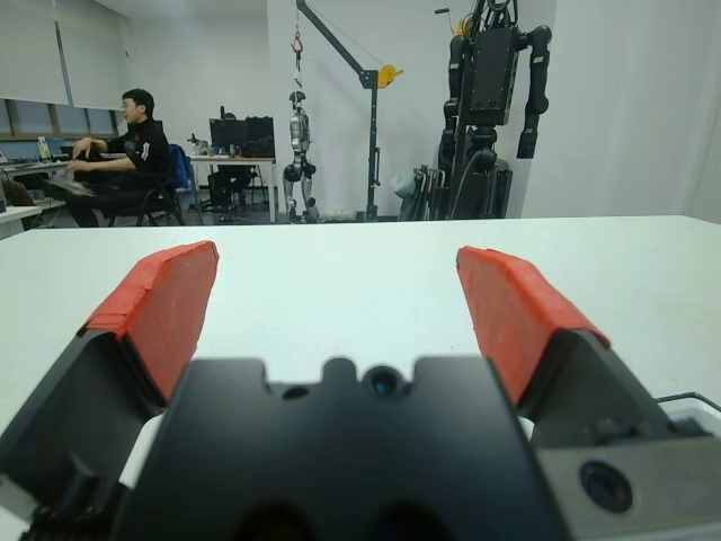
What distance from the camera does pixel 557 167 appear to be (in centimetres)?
199.3

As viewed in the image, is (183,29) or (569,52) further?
(183,29)

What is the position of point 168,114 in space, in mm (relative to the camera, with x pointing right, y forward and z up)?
(-1943, 3816, 1922)

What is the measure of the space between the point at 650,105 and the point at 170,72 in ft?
13.876

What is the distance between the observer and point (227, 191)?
359.4 cm

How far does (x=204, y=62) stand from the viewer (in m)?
3.597

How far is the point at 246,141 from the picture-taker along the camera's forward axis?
10.639 feet

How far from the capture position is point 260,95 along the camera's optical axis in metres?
3.630

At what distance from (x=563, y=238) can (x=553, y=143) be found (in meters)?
1.785

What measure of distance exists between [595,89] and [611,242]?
185.1 cm

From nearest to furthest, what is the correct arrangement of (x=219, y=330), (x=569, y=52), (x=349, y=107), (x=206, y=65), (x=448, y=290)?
1. (x=219, y=330)
2. (x=448, y=290)
3. (x=569, y=52)
4. (x=349, y=107)
5. (x=206, y=65)

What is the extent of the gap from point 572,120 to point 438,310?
2189mm

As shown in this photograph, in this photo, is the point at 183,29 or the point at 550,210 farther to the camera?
the point at 183,29

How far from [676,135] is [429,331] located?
8.041 ft

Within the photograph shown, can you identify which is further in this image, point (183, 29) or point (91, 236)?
point (183, 29)

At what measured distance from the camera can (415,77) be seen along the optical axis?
8.903ft

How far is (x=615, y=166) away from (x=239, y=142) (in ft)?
9.702

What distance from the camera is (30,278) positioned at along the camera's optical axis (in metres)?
0.415

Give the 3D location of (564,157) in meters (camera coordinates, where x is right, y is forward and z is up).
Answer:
(1.307, 1.966, 0.742)

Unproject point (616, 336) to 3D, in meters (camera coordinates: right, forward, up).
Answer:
(0.234, 0.285, -0.044)

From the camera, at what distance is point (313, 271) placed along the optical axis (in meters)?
0.434

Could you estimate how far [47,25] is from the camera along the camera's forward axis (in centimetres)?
316.4

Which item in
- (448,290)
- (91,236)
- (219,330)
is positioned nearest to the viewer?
(219,330)
